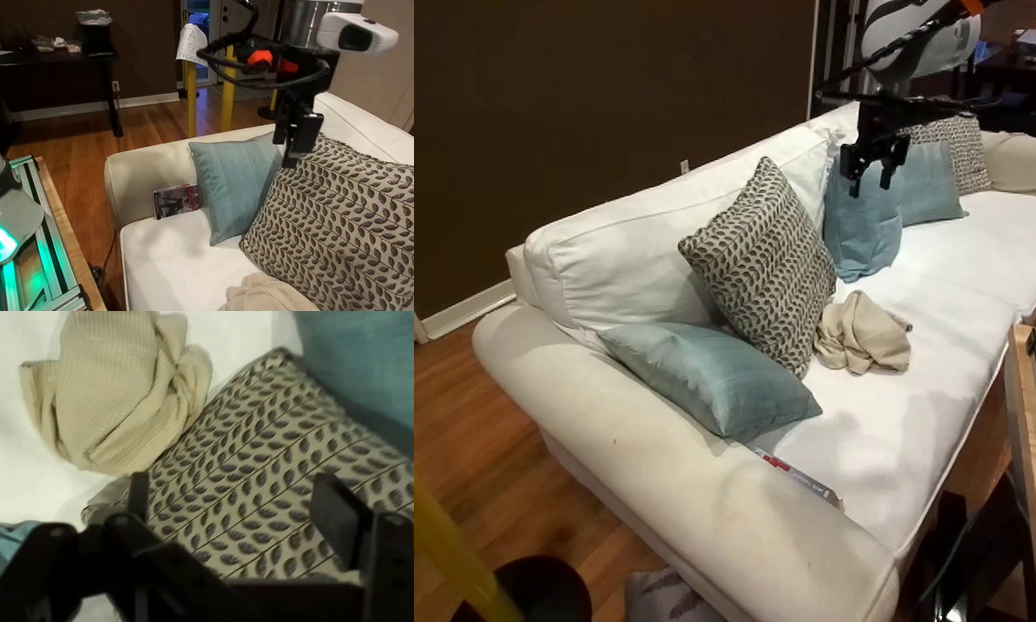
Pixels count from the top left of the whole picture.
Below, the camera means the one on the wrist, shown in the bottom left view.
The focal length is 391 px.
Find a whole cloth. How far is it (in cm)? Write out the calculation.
Position in the image: (110, 387)
Edge pixels: (56, 453), (175, 314)
Apparent span = √((175 - 56)² + (453 - 314)²) = 183 px
Real span ≈ 29.2 cm
Depth = focal length × real span / apparent span = 391 × 29.2 / 183 = 62.4 cm
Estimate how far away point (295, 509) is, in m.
0.404
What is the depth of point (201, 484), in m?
0.490
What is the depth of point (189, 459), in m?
0.535
